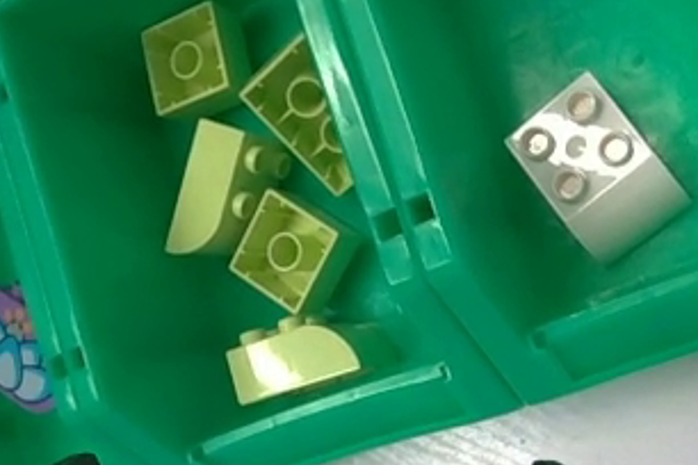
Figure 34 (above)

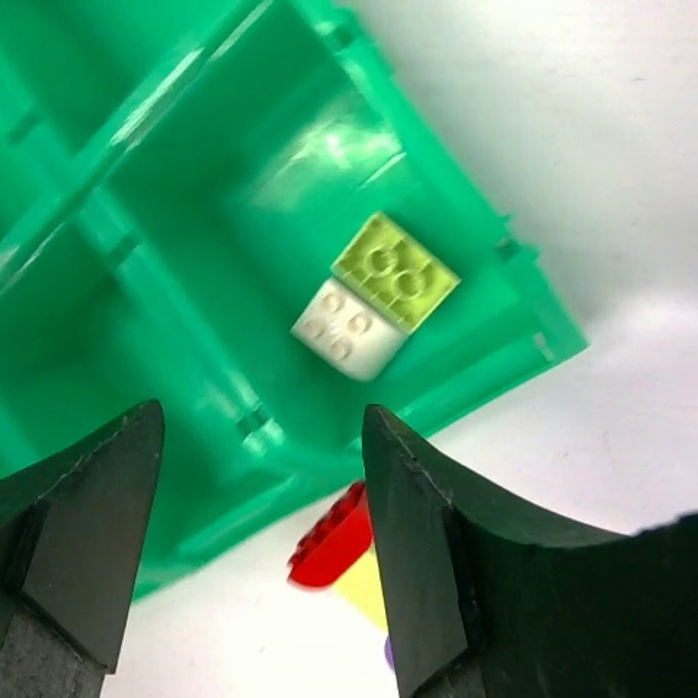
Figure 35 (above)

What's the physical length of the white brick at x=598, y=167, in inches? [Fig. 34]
~1.9 inches
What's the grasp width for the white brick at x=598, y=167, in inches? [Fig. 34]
~1.3 inches
